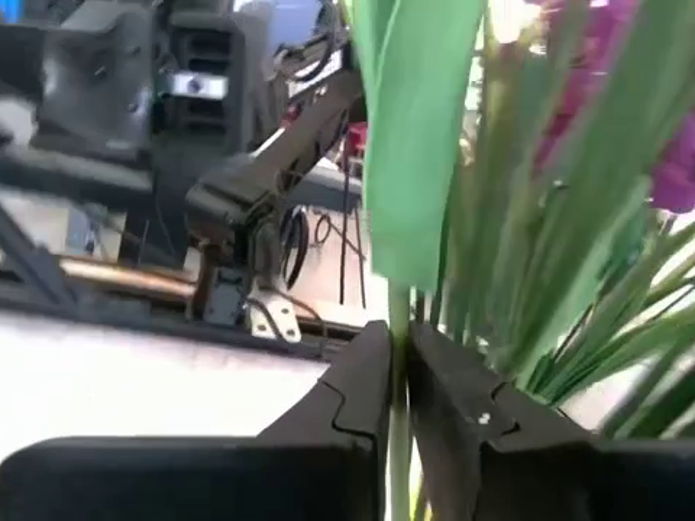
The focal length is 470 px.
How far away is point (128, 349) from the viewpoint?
0.403 meters

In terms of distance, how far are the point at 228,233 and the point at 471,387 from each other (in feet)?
1.245

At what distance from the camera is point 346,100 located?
511 millimetres

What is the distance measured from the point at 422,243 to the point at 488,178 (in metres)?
0.035

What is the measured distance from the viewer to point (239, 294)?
460mm

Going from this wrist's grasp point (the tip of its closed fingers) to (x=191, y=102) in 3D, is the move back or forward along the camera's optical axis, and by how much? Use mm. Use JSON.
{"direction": "forward", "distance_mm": 110}

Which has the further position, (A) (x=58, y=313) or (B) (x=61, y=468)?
(A) (x=58, y=313)

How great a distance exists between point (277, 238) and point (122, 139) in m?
0.245

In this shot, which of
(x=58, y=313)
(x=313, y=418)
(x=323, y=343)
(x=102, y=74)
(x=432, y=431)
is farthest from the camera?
(x=323, y=343)

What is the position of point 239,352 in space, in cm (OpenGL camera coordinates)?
(-10.5, -9.0, -45.4)

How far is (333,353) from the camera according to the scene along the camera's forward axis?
0.487 metres

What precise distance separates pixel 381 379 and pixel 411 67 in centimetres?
6.1

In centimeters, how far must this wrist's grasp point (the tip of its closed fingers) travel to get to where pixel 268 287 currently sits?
39.9

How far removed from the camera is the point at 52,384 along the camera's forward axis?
1.096 feet

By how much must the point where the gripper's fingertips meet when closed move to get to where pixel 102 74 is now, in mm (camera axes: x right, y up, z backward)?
(-121, 102, -97)

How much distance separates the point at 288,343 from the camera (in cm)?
46.9

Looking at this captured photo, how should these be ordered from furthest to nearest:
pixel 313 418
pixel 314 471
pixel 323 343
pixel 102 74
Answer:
pixel 323 343, pixel 102 74, pixel 313 418, pixel 314 471

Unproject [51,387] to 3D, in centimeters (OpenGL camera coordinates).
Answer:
(-21.1, -9.1, -33.0)

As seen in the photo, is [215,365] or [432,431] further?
[215,365]

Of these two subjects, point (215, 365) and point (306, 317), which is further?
point (306, 317)

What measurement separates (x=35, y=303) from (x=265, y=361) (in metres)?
0.206

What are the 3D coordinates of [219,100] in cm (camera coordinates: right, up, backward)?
(-6.1, 7.6, -22.0)

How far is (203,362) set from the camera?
420 millimetres

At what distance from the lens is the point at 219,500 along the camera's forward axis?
3.4 centimetres

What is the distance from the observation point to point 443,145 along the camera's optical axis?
0.097 metres

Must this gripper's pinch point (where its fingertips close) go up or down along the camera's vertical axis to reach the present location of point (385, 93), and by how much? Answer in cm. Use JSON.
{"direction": "up", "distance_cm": 5.3}

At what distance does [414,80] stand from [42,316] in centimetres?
42.8
